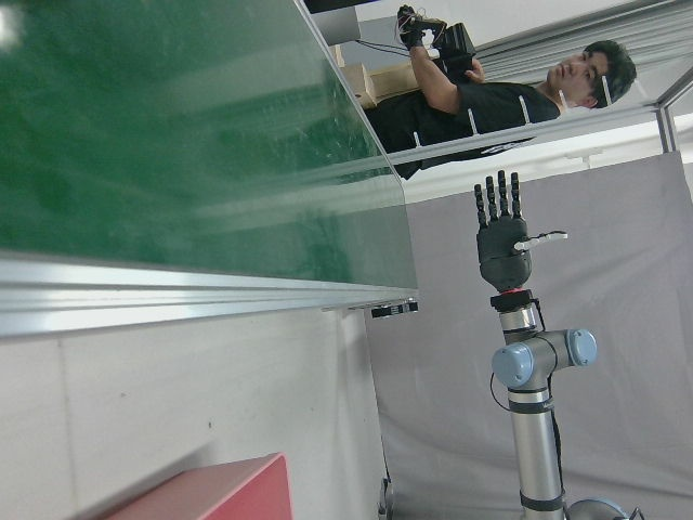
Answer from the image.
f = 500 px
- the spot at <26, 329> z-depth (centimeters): 12.2
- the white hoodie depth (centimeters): Not in the image.
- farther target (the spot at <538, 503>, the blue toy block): Can't see any blue toy block.
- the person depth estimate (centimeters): 161.6
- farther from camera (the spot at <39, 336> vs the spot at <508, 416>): spot at <508, 416>
